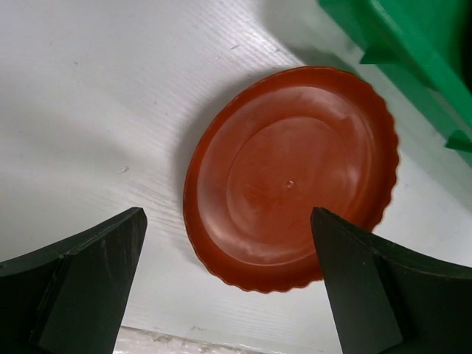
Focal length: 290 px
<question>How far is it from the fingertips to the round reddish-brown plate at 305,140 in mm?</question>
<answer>94 mm</answer>
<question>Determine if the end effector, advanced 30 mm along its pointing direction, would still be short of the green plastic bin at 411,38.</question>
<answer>yes</answer>
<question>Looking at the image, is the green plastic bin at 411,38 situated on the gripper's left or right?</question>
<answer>right</answer>
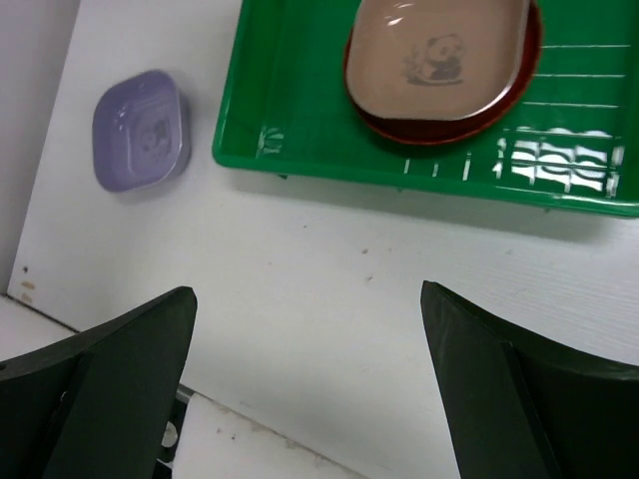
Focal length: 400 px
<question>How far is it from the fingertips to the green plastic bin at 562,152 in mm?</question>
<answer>290 mm</answer>
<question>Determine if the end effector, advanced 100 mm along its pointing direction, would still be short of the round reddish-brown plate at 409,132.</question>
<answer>yes</answer>
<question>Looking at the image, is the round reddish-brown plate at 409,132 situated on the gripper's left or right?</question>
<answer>right</answer>
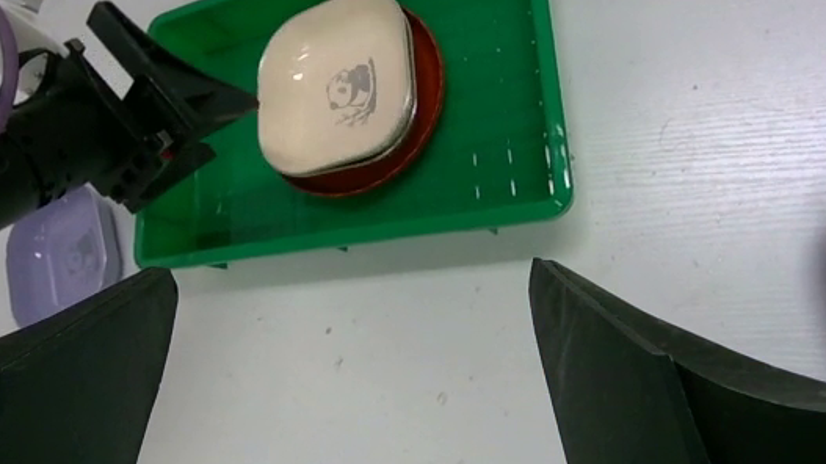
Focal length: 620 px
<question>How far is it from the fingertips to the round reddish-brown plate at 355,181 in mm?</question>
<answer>338 mm</answer>
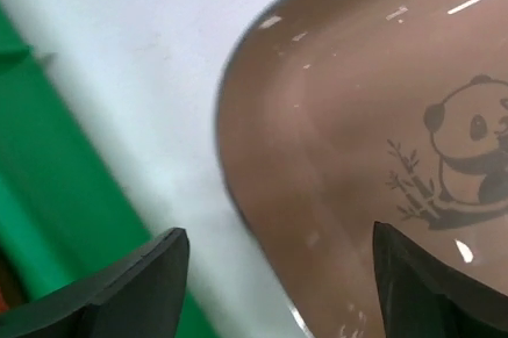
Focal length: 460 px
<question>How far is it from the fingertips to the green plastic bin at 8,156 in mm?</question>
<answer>90 mm</answer>
